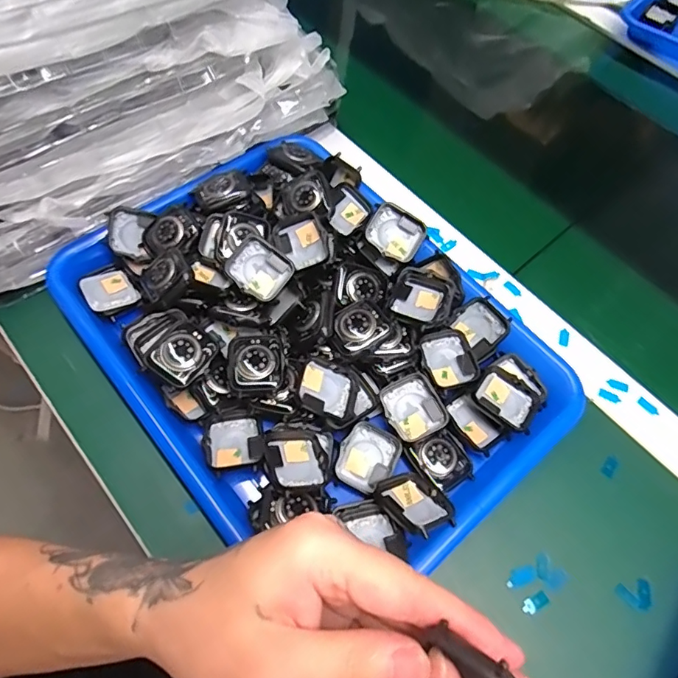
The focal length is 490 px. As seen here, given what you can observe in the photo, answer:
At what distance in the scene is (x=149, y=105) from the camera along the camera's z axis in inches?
13.99

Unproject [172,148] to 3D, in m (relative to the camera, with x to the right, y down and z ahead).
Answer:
(-0.126, -0.143, 0.371)

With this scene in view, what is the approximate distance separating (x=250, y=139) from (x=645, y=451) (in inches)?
15.11

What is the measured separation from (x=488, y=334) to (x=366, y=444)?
0.402 ft

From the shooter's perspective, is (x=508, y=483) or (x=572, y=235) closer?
(x=508, y=483)

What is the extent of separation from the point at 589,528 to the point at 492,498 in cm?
7.8

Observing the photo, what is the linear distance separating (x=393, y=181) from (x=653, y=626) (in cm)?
42.7

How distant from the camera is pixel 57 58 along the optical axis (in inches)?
11.84

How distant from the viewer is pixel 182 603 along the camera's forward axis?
7.72 inches

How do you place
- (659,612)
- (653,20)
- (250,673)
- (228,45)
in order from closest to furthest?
(250,673)
(659,612)
(228,45)
(653,20)

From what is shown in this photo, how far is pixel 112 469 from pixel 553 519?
293 millimetres

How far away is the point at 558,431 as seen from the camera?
12.94 inches

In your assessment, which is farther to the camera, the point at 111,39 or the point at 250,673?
the point at 111,39

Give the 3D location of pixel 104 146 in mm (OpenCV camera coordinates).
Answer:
(-166, -137, 349)

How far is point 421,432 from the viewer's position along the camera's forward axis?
0.332 m

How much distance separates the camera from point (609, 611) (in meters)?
0.302

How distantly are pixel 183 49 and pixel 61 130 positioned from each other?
0.101 metres

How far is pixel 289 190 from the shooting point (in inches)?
15.04

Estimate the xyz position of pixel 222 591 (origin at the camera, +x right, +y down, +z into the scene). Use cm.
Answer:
(-4.5, 9.7, 19.0)

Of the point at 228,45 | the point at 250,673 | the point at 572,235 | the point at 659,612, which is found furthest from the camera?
the point at 572,235

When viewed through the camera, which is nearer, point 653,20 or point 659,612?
point 659,612

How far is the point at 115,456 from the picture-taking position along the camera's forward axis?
12.86 inches

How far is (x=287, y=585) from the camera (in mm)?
181
